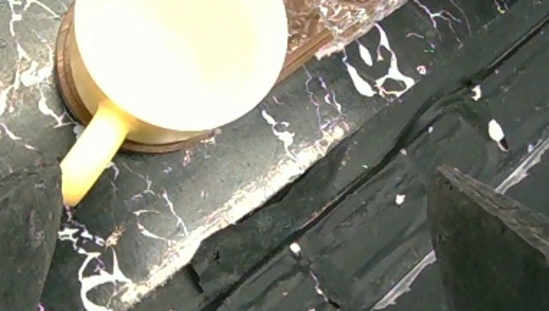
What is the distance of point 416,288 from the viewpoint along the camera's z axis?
1.310 feet

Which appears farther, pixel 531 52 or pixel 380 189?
pixel 531 52

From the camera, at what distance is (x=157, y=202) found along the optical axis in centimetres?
34.7

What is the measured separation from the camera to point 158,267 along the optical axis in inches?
13.60

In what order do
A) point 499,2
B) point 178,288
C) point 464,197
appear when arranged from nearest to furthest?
1. point 464,197
2. point 178,288
3. point 499,2

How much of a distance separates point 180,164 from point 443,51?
199 millimetres

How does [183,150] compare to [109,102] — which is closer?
[109,102]

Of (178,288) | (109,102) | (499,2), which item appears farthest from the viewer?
(499,2)

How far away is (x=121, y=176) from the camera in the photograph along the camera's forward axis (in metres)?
0.34

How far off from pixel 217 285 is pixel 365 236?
3.87 inches

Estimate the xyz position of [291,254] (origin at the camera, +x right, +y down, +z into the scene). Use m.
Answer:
(0.010, 0.058, 0.378)

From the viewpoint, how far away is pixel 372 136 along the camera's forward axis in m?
0.40

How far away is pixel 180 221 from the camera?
0.35m

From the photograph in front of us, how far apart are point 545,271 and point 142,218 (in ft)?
0.90

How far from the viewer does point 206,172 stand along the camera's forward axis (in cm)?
35.8

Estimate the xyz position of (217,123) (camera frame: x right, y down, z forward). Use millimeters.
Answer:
(-21, -12, 228)

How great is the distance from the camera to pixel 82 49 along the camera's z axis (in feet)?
0.69

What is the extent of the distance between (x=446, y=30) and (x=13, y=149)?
11.35 inches

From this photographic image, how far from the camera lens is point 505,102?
0.44 m

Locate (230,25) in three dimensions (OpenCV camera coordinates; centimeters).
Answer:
(-1.7, -5.1, 24.1)

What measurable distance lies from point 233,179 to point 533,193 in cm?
21.7

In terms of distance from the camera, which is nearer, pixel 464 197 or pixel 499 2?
pixel 464 197
